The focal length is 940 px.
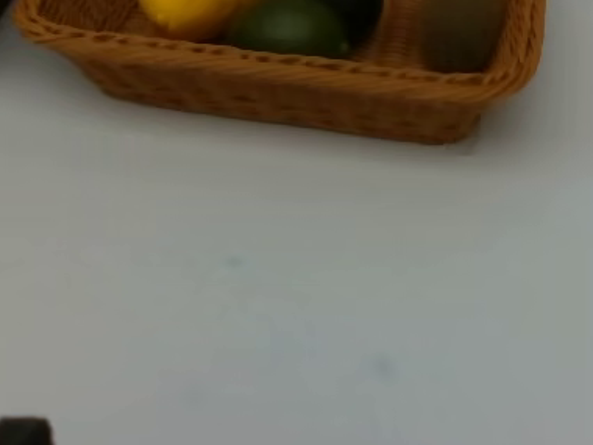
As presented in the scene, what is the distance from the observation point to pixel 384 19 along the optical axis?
630 millimetres

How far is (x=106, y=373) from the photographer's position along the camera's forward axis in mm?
450

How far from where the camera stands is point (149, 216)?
520 mm

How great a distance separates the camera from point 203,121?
57.1cm

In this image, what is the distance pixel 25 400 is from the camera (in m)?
0.44

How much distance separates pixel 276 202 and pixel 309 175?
0.090 feet

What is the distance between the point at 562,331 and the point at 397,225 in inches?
4.16

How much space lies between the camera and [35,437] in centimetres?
12.0

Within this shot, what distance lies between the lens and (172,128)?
56.8cm

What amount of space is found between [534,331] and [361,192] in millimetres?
128

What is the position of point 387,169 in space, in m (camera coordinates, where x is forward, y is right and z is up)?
(0.537, 0.052, 0.030)

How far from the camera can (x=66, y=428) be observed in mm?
431

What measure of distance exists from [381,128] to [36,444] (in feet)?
1.44

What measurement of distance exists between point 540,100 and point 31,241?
31.0cm

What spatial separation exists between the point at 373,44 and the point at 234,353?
0.25 metres

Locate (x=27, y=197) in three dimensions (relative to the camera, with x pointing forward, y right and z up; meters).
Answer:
(0.533, -0.148, 0.014)

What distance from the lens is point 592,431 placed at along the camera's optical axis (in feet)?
1.36

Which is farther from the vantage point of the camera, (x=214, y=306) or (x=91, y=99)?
(x=91, y=99)

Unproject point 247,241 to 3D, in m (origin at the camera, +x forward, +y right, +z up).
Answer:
(0.503, -0.026, -0.010)
